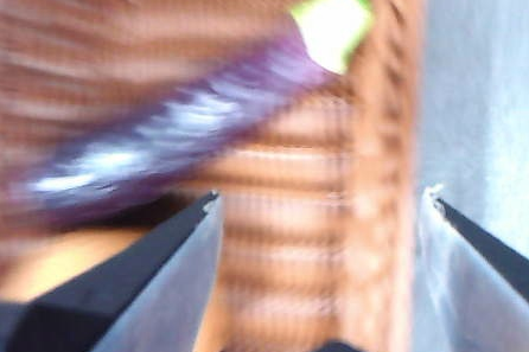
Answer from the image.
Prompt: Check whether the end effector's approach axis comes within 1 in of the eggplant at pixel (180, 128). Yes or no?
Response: no

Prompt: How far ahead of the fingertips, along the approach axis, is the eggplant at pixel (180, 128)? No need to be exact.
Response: 3 in

